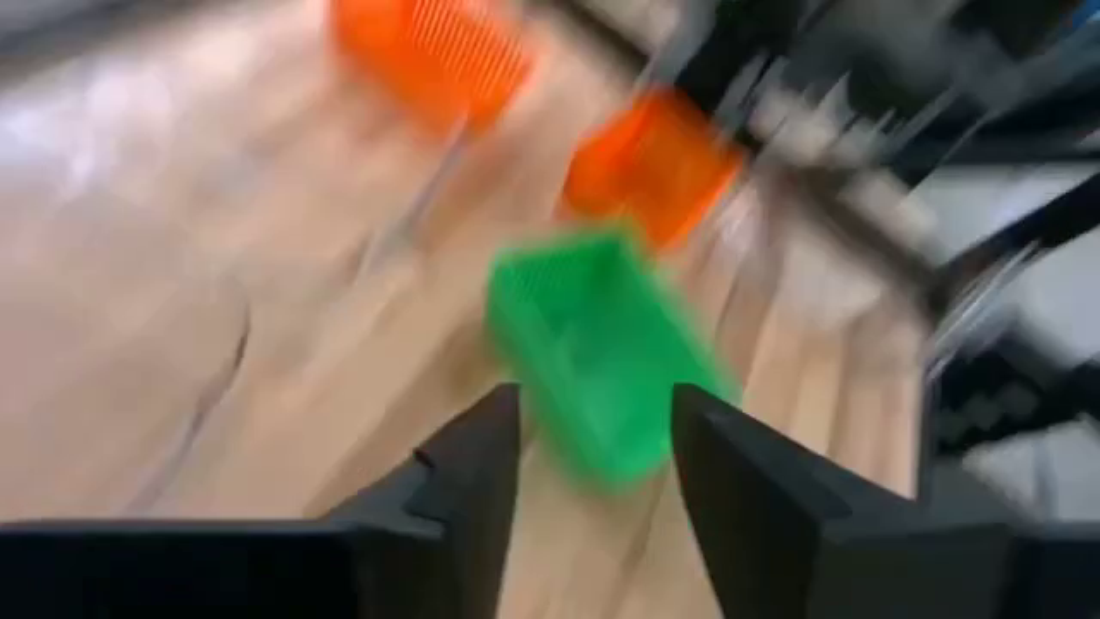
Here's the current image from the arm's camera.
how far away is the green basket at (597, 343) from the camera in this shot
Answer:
about 43.6 centimeters
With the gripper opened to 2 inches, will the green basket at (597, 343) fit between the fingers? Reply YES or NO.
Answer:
NO
